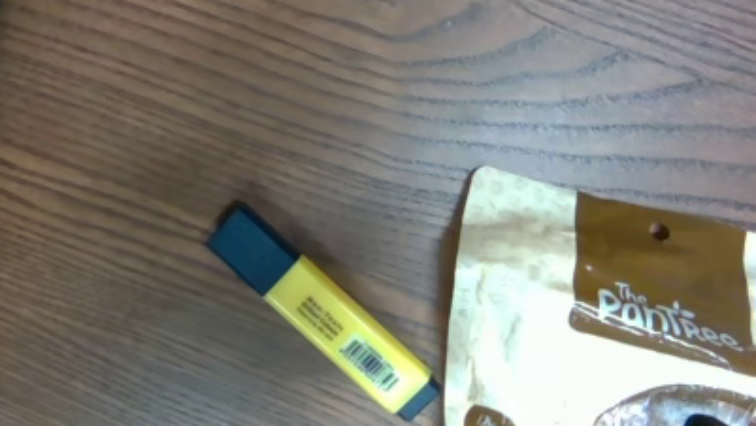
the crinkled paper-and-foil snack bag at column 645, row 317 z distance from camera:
22.4 centimeters
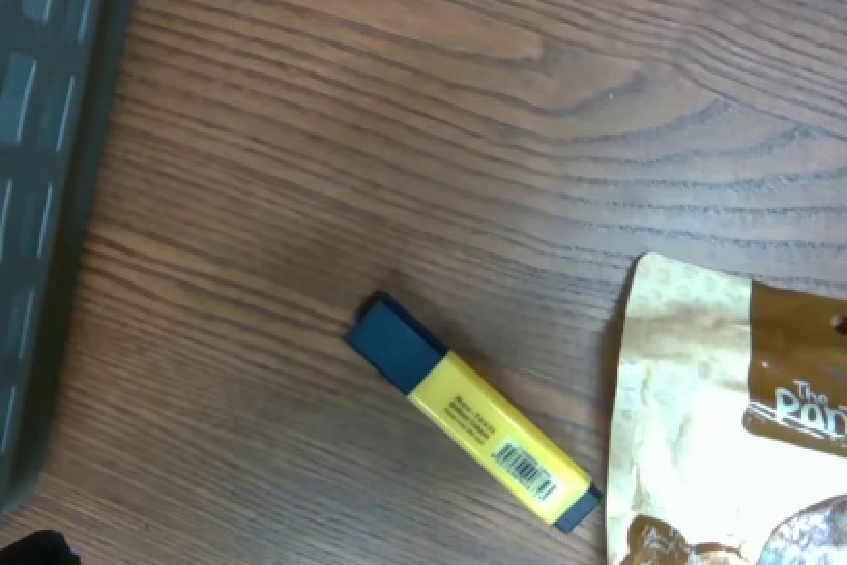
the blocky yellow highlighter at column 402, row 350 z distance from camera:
25.1 centimeters
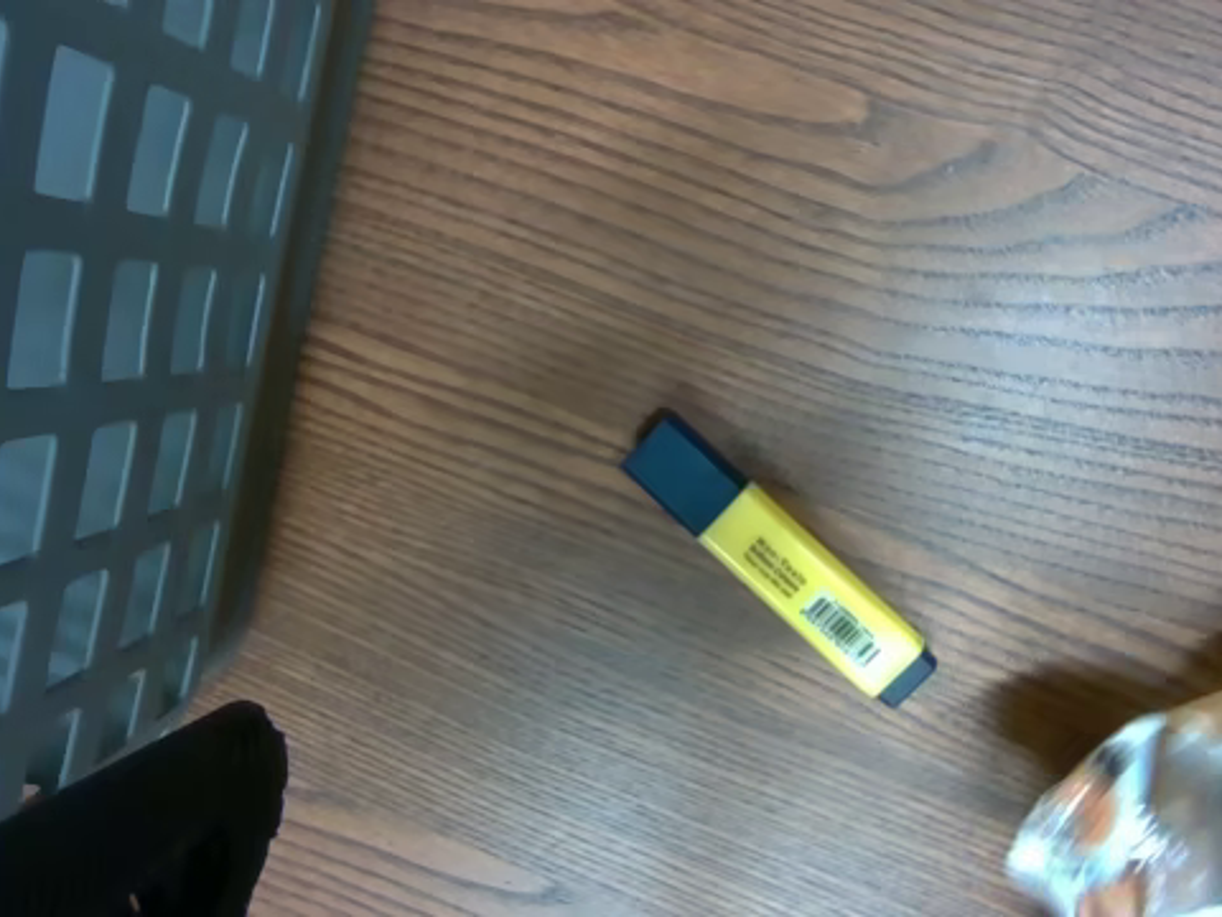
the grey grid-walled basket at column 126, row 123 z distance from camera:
15.5 centimeters
